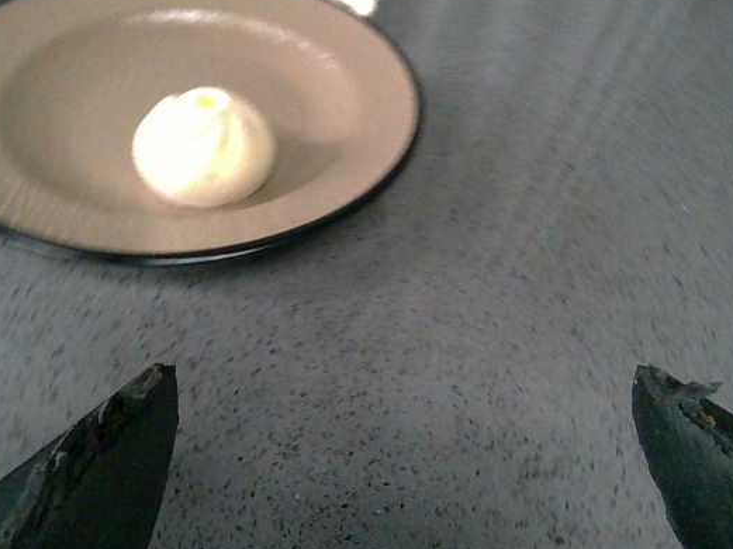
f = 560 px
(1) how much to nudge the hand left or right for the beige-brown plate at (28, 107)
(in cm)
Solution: 15.3cm to the left or so.
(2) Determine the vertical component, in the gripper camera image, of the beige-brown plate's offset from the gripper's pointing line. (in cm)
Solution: Go 0.2cm up.
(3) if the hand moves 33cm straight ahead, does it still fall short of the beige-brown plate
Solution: No.
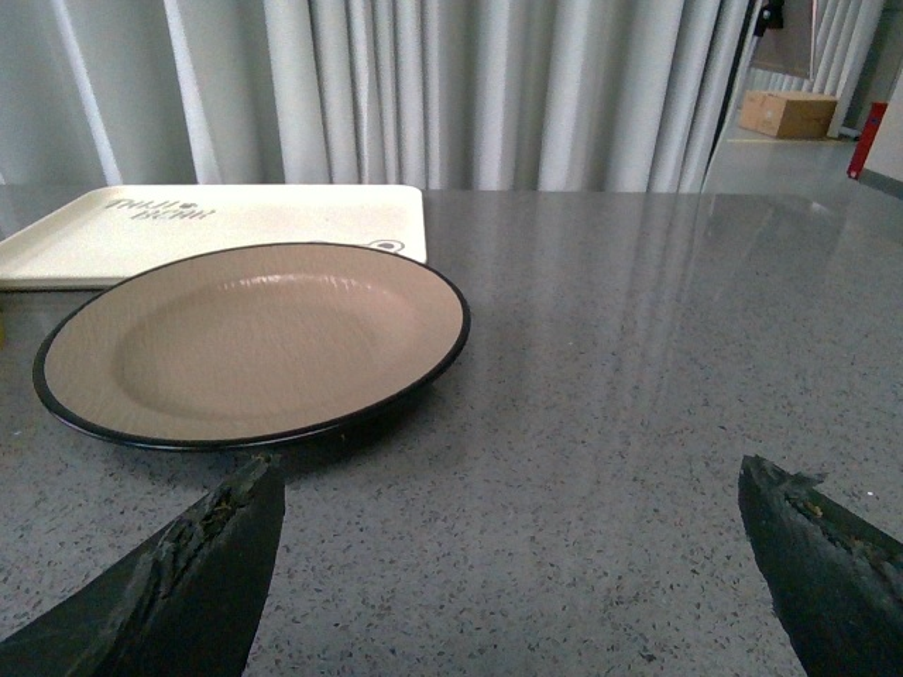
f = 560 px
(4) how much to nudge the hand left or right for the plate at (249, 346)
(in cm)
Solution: 13.0cm to the left or so.
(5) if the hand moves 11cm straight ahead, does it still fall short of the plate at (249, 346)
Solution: Yes.
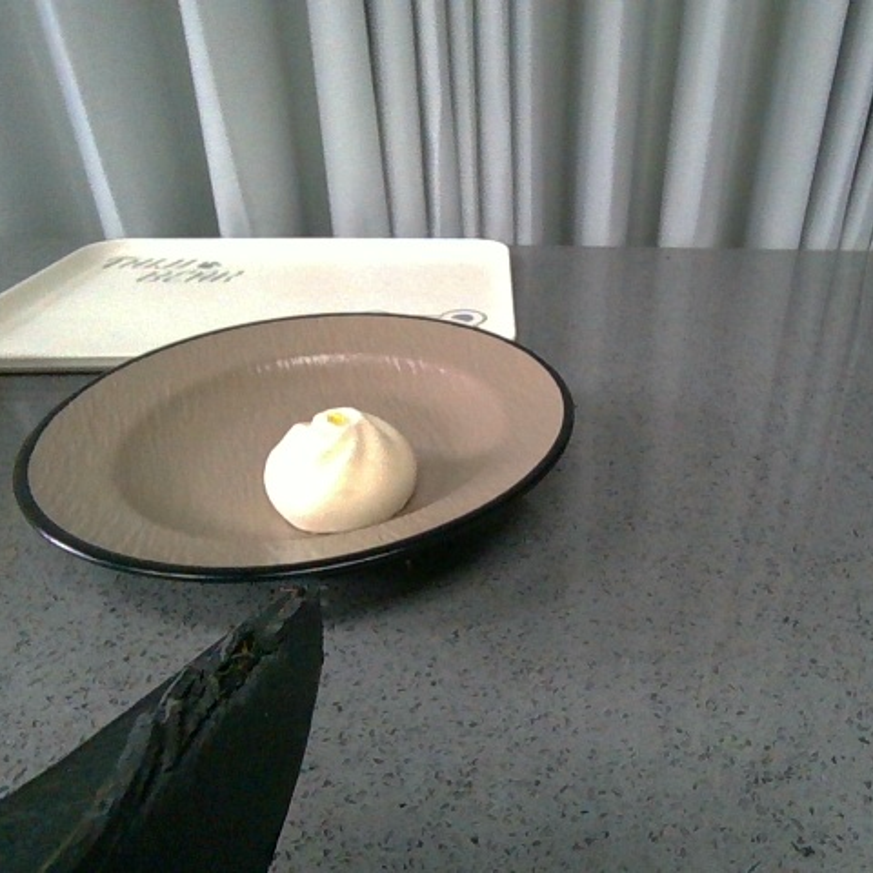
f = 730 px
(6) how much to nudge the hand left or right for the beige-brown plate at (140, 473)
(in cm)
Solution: 17.1cm to the left or so.
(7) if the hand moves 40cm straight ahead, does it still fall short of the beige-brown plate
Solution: No.
